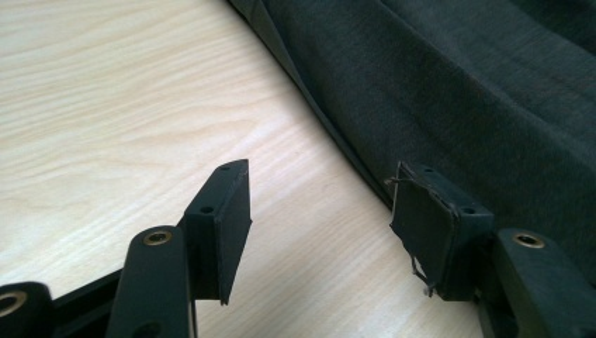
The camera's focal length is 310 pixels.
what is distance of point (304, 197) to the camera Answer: Maybe 16.2cm.
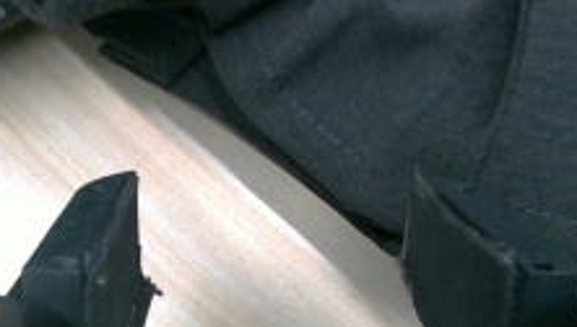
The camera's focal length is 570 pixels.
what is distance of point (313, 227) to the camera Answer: Maybe 13.6cm.
